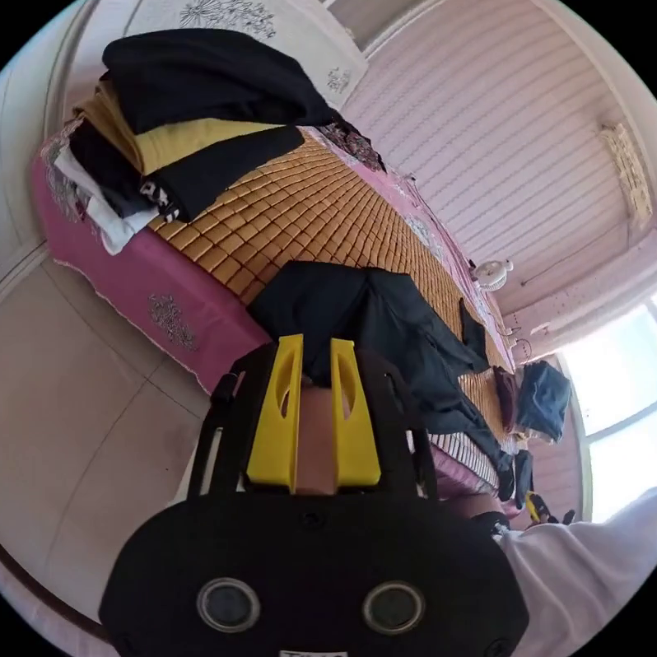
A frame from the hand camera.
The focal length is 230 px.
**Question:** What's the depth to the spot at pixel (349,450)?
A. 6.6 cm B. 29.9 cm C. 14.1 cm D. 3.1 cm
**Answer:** A

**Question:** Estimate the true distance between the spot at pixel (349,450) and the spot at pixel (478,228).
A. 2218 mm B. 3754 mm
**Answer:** A

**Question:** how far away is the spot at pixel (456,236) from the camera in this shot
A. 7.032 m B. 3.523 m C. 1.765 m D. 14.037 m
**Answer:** C

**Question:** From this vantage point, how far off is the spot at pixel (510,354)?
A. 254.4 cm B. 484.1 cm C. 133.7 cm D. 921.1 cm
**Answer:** C

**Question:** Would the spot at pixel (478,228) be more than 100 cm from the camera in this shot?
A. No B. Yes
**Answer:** B

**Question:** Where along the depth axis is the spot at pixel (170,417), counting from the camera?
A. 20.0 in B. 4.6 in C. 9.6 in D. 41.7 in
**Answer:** A

